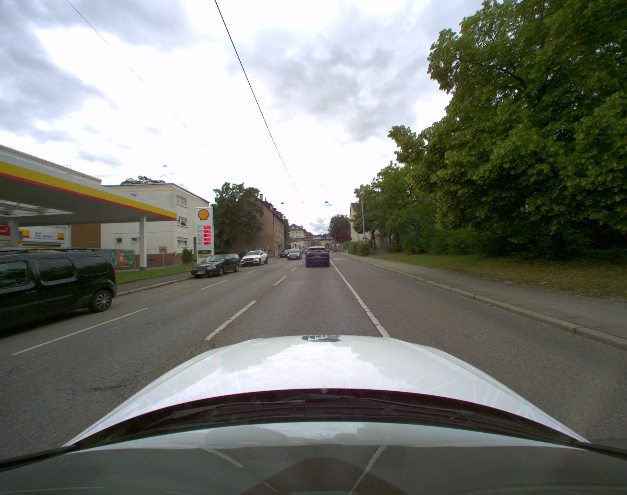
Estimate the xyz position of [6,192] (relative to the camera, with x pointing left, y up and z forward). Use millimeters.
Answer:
(15507, 2665, 11698)

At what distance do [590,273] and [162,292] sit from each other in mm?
15009

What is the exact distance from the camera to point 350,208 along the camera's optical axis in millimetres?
65256

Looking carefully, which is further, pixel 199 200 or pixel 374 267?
pixel 199 200

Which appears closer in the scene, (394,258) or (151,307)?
(151,307)

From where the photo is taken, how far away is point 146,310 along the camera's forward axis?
6.68 meters

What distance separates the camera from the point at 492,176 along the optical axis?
7.74 meters

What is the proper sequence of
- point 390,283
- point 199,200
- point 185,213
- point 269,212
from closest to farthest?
point 390,283 → point 185,213 → point 199,200 → point 269,212

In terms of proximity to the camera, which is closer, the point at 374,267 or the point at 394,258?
the point at 374,267

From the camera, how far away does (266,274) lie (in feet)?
48.5

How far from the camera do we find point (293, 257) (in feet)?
110

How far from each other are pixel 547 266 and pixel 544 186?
10.7 ft

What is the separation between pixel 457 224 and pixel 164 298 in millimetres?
13921

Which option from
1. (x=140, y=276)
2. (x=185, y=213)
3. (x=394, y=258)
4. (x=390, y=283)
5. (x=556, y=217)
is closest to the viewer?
(x=556, y=217)

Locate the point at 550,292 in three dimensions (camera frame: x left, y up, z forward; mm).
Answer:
(-6025, -1181, 6063)

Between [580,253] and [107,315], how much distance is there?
15965 millimetres

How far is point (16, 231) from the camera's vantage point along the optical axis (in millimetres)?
17191

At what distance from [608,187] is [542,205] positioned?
1788 mm

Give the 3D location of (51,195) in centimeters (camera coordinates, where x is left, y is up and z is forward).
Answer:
(1434, 269, 1261)

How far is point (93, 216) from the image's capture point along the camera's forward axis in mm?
18260

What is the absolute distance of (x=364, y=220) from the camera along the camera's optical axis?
137 ft

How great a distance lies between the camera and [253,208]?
46420mm

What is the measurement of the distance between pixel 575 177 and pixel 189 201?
36.8 m
